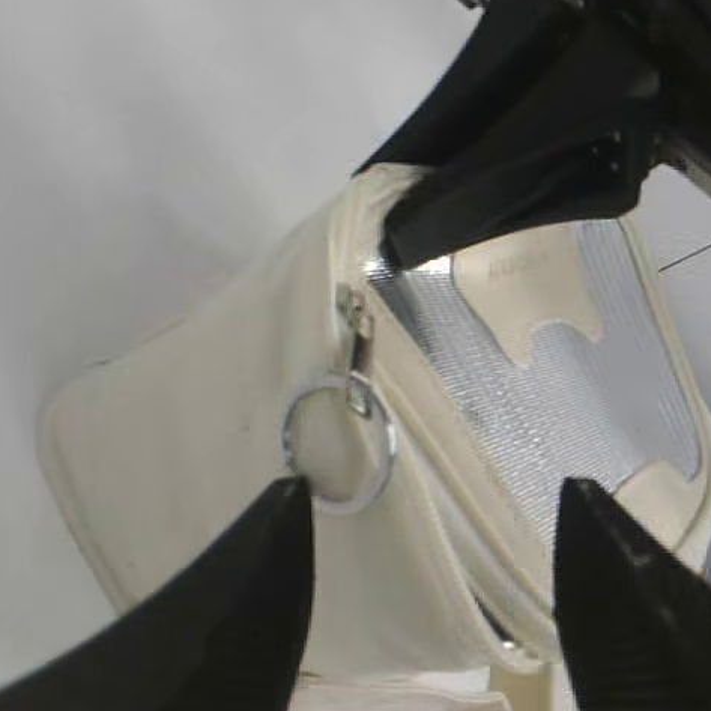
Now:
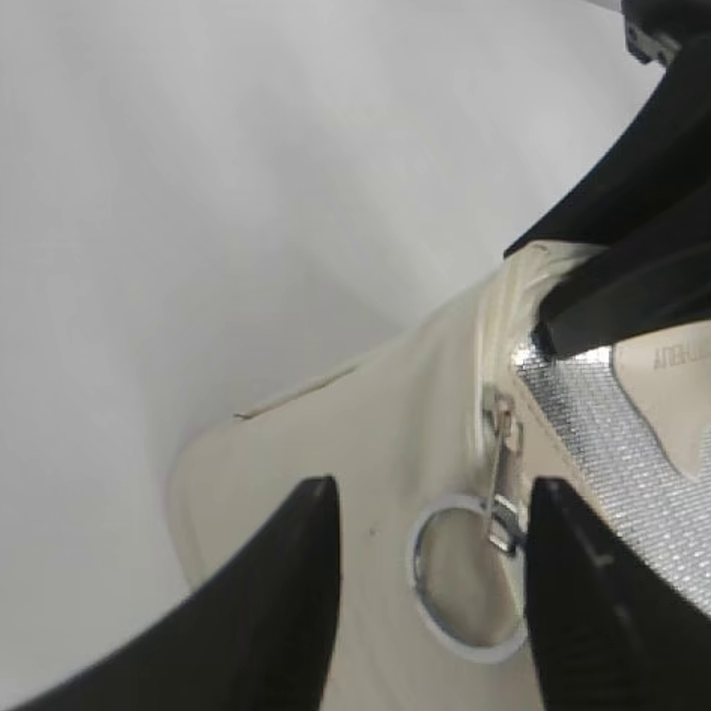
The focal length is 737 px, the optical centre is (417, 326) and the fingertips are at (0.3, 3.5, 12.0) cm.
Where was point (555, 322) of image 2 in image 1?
[399, 233]
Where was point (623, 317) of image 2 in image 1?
[457, 229]
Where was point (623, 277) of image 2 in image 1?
[455, 190]
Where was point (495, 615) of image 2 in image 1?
[356, 471]
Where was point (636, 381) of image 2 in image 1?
[473, 289]
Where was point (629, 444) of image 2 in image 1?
[468, 339]
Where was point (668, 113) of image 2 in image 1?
[485, 48]
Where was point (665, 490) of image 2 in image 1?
[499, 375]
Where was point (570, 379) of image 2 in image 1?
[415, 287]
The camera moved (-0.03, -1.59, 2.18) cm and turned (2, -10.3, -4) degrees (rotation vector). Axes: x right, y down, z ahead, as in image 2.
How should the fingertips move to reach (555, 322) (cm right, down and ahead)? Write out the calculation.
Match in image 1: (399, 233)
Lens distortion: small
Without the rotation = (399, 233) rotated by (-2, 10.3, 4) degrees = (538, 262)
Disparity in y = 262 − 322 = -60 px
Pixels from centre = 262 − 326 = -64 px
Depth = (focal length × move down − pixels from centre × move ahead) / disparity = (737 × (-1.59) − (-64) × 2.18) / (-60) = (-1171.83 − (-139.52)) / (-60) = -1032.31 / (-60) = 17.2 cm
Right of the camera = (x − centre x) × depth / focal length = (555 − 417) × 17.2 / 737 = 3.2 cm
Down from the camera = (y − centre y) × depth / focal length = (322 − 326) × 17.2 / 737 = -0.1 cm
Offset = (right, down, depth) − fingertips = (3.2, -0.1, 17.2) − (0.3, 3.5, 12.0) = (2.9, -3.6, 5.2) cm
Between the fingers? no
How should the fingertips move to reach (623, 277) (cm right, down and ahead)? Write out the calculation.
Match in image 1: (455, 190)
Lens distortion: small
Without the rotation = (455, 190) rotated by (-2, 10.3, 4) degrees = (599, 221)
Disparity in y = 221 − 277 = -56 px
Pixels from centre = 221 − 326 = -105 px
Depth = (focal length × move down − pixels from centre × move ahead) / disparity = (737 × (-1.59) − (-105) × 2.18) / (-56) = (-1171.83 − (-228.9)) / (-56) = -942.93 / (-56) = 16.8 cm
Right of the camera = (x − centre x) × depth / focal length = (623 − 417) × 16.8 / 737 = 4.7 cm
Down from the camera = (y − centre y) × depth / focal length = (277 − 326) × 16.8 / 737 = -1.1 cm
Offset = (right, down, depth) − fingertips = (4.7, -1.1, 16.8) − (0.3, 3.5, 12.0) = (4.4, -4.6, 4.8) cm
Between the fingers? no
